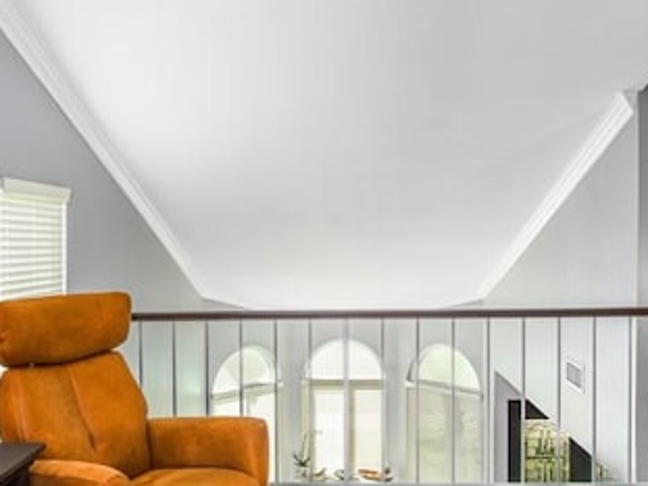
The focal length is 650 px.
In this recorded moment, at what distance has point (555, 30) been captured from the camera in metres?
3.20

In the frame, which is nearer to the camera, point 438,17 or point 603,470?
point 438,17

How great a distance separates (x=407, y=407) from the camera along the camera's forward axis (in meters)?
8.25

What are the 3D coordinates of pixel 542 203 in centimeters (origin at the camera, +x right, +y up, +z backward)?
(152, 27, -444)

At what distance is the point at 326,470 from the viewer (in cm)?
819

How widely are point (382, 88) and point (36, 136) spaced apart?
5.98 feet

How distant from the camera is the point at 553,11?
10.2 feet

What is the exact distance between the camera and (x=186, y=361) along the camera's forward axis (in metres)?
6.45

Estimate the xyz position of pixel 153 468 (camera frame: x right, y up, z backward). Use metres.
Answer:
(-0.66, -0.87, -2.56)

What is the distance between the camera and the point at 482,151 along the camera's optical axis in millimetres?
4006

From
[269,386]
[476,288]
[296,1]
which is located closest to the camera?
[296,1]

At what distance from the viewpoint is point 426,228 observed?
4795 mm

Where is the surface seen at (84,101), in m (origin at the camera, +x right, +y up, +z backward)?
(-1.34, 0.79, -3.77)

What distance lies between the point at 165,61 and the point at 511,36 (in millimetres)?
1781

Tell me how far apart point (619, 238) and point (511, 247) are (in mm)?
1213

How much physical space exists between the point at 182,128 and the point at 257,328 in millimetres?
4414

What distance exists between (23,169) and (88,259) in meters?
0.82

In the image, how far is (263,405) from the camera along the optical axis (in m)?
8.39

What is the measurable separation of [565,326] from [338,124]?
7.43 ft

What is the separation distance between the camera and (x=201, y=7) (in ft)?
10.5

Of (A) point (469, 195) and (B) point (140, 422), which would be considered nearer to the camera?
(B) point (140, 422)

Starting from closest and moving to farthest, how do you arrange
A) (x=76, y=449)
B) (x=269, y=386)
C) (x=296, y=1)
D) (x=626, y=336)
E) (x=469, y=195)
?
(x=76, y=449) < (x=296, y=1) < (x=626, y=336) < (x=469, y=195) < (x=269, y=386)
